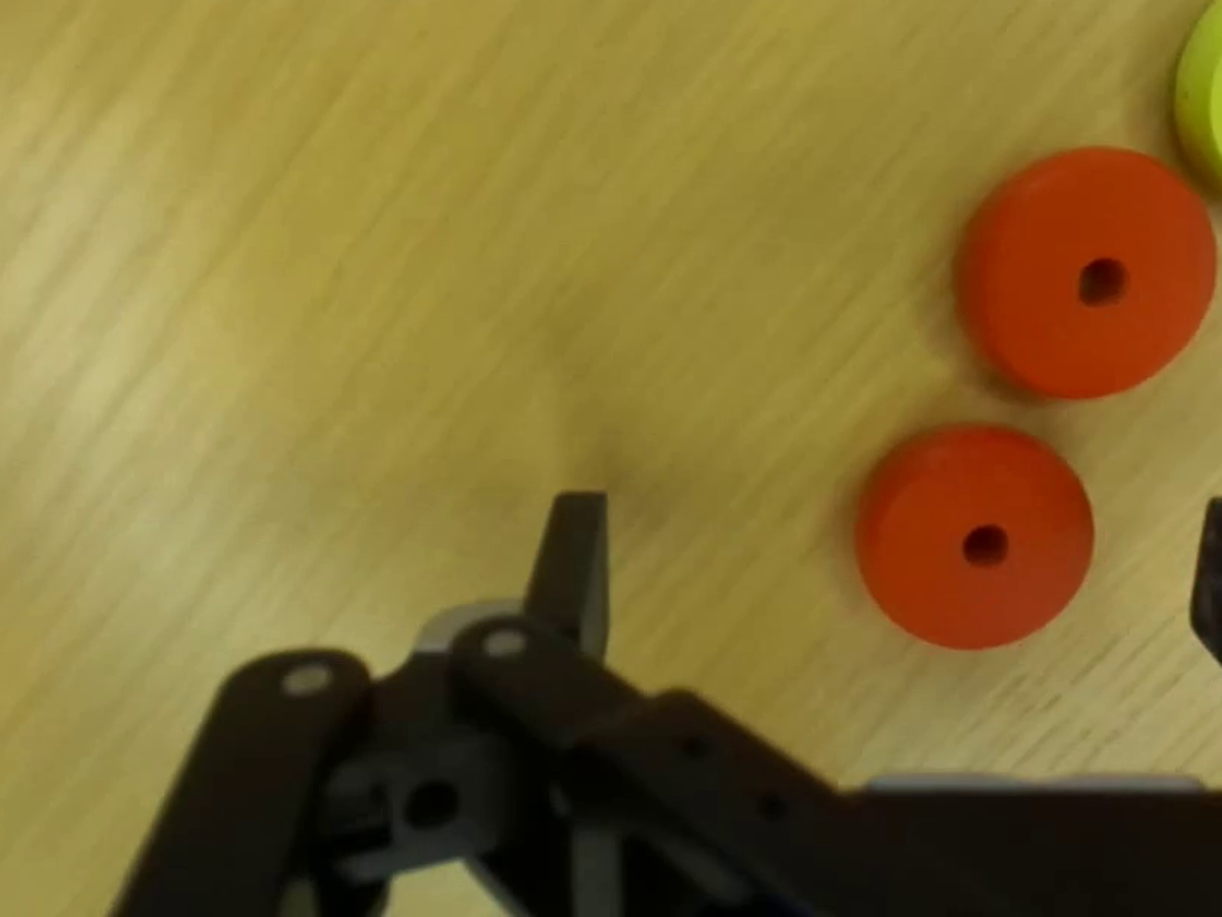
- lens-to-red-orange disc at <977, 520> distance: 168 mm
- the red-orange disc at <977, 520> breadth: 37 mm
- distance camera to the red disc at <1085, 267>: 164 mm
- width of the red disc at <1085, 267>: 37 mm
